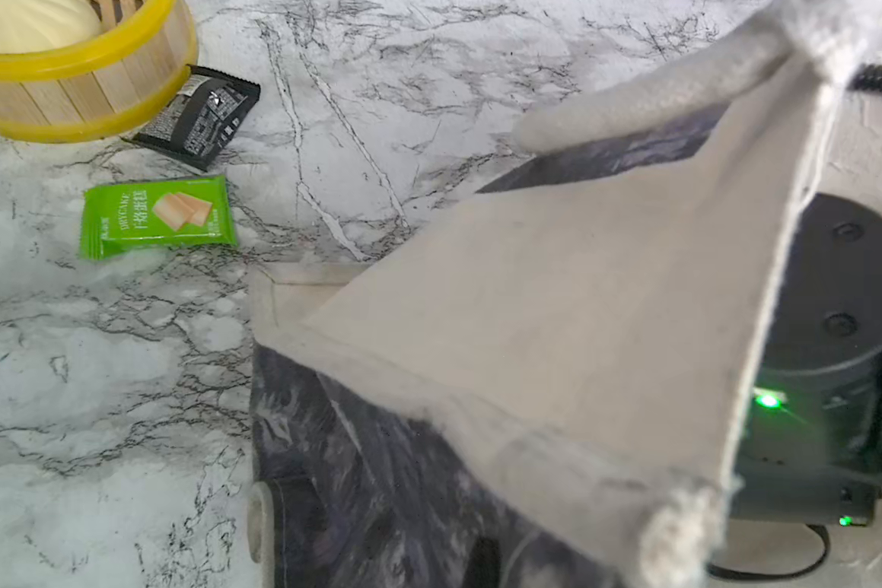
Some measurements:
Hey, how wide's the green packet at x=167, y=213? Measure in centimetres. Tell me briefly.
About 4.1 cm, judging by the image.
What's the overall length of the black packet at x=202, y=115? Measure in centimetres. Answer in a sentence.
My estimate is 6.9 cm.
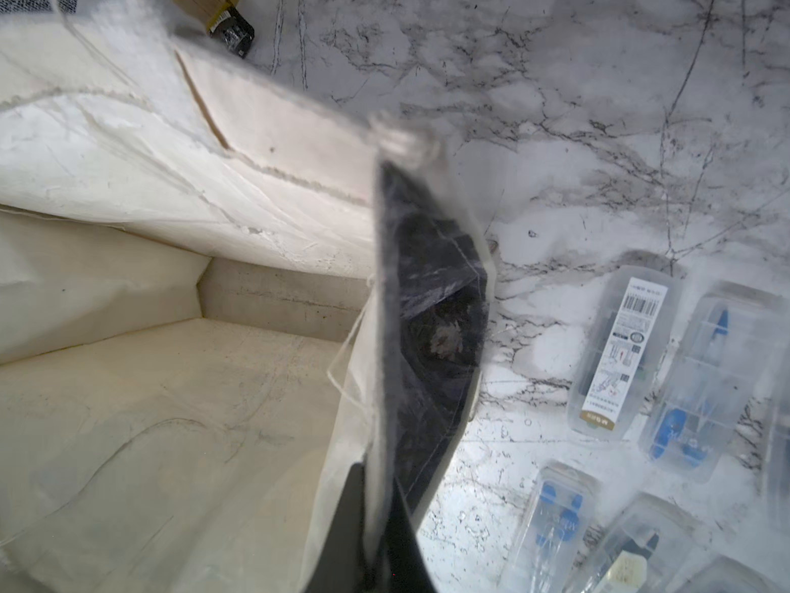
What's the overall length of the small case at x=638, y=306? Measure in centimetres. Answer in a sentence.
My estimate is 13.4 cm.
